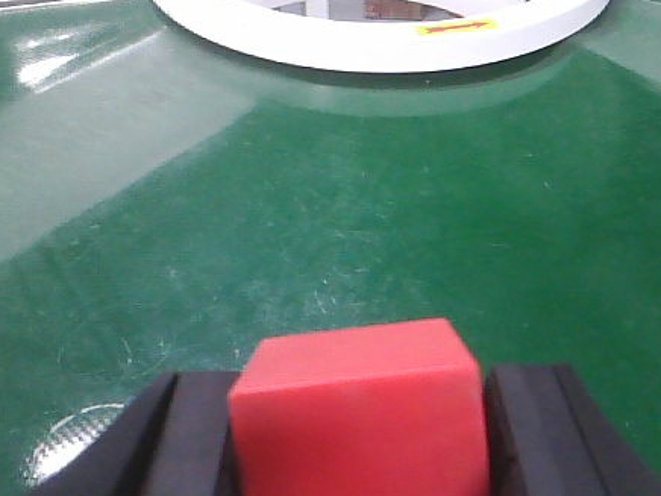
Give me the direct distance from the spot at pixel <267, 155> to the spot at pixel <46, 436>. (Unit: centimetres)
That's roughly 28.6 cm.
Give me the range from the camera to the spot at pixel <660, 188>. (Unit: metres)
Roughly 0.579 m.
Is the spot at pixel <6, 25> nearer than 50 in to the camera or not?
Yes.
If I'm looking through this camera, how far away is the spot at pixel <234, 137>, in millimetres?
The depth is 642 mm.
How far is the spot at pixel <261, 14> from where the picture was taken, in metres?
Around 0.723 m.
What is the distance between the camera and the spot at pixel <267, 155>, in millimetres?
Depth: 622 mm.
